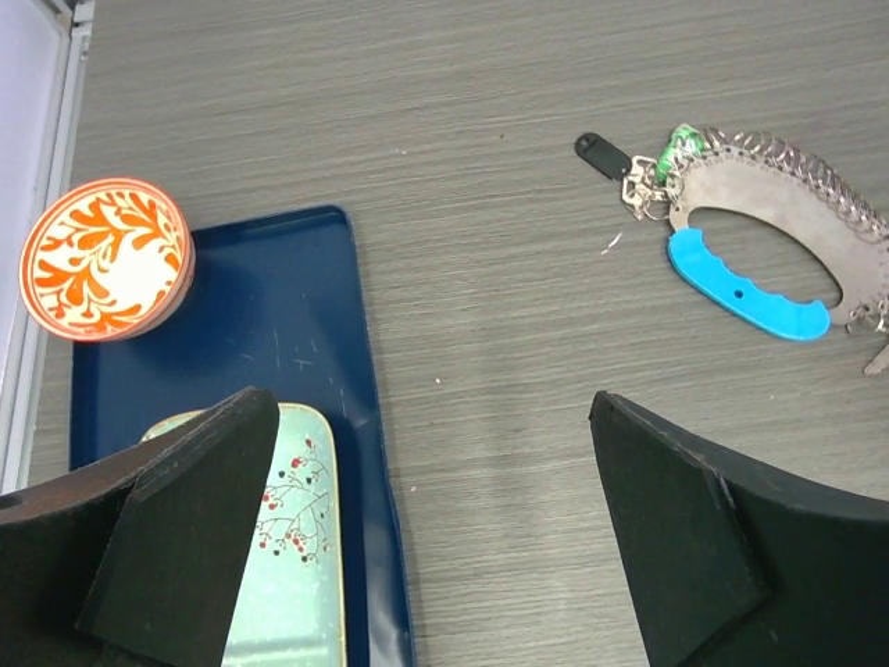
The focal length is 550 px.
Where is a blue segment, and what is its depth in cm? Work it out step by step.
Position in the image: (788, 320)
Edges: (668, 243), (822, 334)
Apparent span = sqrt((822 - 668)^2 + (334 - 243)^2) = 179 px
Physical span ≈ 11.6 cm
Depth = focal length * physical span / apparent span = 550 * 11.6 / 179 = 35.6 cm
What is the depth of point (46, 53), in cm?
52.4
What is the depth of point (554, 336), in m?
0.374
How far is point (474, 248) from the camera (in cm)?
39.9
